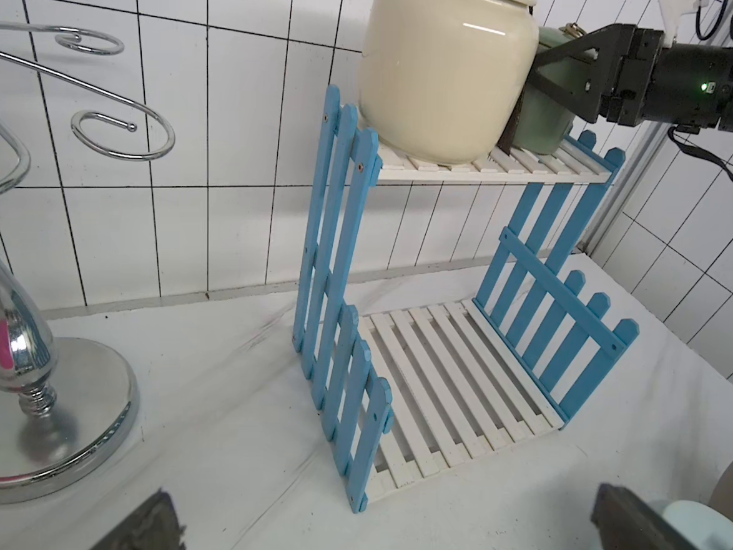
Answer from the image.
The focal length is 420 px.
what sideways move puts the gripper in line with the jar located at (x=452, y=30)? Use a full sentence.
Measured sideways from the fingers, the position of the jar located at (x=452, y=30) is 4.8 centimeters to the right.
Distance the end effector must still advance to draw even with the jar located at (x=452, y=30)? Use a full sentence.
Looking down the gripper's axis, the fingertips are behind the jar located at (x=452, y=30) by 23.7 centimeters.
My camera shows the jar located at (x=452, y=30); should I move up or down in this frame to point straight at it? Use a full sentence.
Going by the hand-eye camera, the hand must shift toward the jar located at (x=452, y=30) up.
